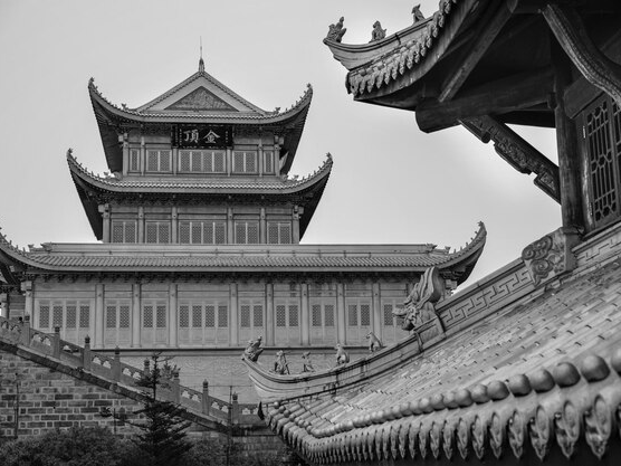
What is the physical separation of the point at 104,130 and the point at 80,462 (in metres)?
18.3

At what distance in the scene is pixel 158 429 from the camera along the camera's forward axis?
28219mm

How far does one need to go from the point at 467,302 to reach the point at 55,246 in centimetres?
3102

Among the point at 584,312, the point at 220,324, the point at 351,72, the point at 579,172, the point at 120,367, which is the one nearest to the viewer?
the point at 584,312

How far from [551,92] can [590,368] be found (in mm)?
5470

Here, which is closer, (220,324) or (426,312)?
(426,312)

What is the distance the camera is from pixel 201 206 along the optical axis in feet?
136

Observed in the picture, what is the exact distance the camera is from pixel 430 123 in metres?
9.20

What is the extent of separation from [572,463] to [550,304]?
293cm

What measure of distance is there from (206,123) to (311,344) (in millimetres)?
9839

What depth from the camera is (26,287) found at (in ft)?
120

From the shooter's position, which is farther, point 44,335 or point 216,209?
point 216,209

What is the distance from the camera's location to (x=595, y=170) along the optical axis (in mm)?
7512

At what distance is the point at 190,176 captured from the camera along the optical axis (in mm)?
42250

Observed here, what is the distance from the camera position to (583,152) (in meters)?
7.77

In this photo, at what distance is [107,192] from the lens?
40406 millimetres

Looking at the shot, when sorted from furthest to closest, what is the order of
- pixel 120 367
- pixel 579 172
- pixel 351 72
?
pixel 120 367
pixel 351 72
pixel 579 172

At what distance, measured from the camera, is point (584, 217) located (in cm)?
761

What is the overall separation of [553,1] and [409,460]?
265 cm

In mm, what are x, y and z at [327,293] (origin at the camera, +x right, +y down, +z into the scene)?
(567, 1977, 37750)

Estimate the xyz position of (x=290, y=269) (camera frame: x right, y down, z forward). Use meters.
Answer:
(-0.63, 1.19, 37.19)

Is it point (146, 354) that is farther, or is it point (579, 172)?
point (146, 354)

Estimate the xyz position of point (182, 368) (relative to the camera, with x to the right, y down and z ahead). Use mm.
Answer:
(-4036, 4265, 36344)
